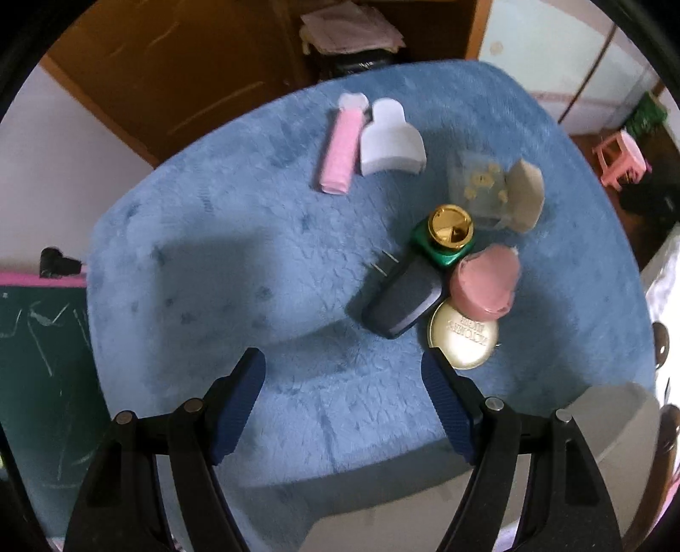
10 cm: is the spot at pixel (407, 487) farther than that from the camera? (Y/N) Y.
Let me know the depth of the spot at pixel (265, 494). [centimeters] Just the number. 16.1
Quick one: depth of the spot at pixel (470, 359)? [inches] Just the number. 6.1
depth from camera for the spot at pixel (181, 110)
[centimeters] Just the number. 79.4
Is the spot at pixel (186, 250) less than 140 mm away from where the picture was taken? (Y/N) N.
